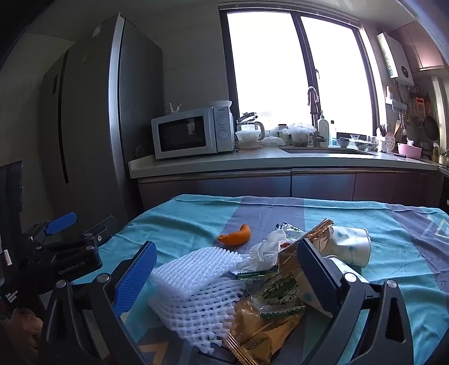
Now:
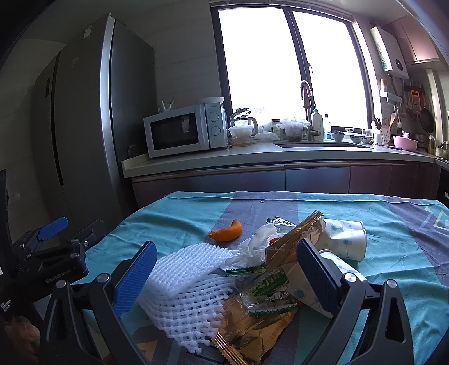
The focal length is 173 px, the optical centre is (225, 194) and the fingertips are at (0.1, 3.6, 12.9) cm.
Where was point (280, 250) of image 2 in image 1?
[292, 256]
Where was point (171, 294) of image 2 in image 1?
[184, 296]
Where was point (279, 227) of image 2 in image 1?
[288, 233]
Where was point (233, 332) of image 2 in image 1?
[244, 333]
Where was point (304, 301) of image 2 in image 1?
[311, 304]
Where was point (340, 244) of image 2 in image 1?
[345, 250]
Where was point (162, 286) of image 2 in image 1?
[176, 288]
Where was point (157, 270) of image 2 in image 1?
[170, 272]
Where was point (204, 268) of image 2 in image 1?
[216, 271]
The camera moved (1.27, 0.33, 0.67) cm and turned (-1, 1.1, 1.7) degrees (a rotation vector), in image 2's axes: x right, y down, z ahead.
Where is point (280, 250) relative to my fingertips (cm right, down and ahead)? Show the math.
In image 1: (292, 256)
Lens distortion: too large to triangulate
Estimated depth ≈ 14.1 cm
Right of the camera ≈ 4.8 cm
Down from the camera ≈ 5.0 cm
From the fingertips = (right, down, depth) - fingertips = (4.8, 5.0, 14.1) - (0.1, 3.6, 12.9) = (4.7, 1.4, 1.2) cm
Between the fingers? maybe
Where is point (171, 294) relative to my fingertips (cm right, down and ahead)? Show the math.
In image 1: (184, 296)
Lens distortion: too large to triangulate
Estimated depth ≈ 15.3 cm
Right of the camera ≈ -5.7 cm
Down from the camera ≈ 10.5 cm
From the fingertips = (right, down, depth) - fingertips = (-5.7, 10.5, 15.3) - (0.1, 3.6, 12.9) = (-5.8, 6.9, 2.4) cm
Between the fingers? no
